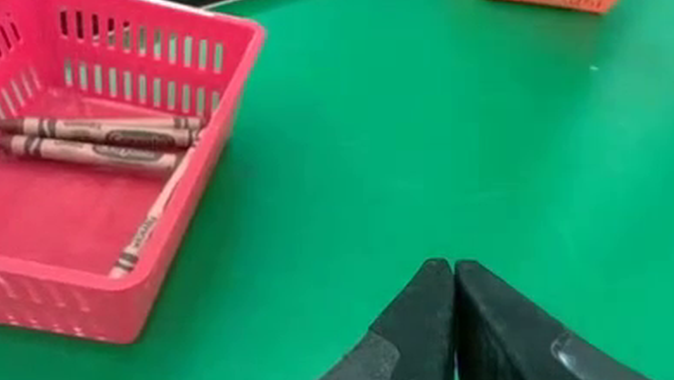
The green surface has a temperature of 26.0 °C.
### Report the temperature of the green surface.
26.0 °C

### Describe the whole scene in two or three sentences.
A pink plastic basket with slotted sides sits on a bright green surface at the left, holding a few paper-wrapped crayons. The dark tips of a gripper reach in from the bottom edge, and part of an orange object shows at the top right. Much of the green surface is empty.

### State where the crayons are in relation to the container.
The crayons are lying inside the pink basket.

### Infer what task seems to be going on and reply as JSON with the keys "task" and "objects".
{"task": "possibly picking up crayons or putting them in a basket", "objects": ["crayons", "basket"]}

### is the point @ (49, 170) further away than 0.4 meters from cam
No.

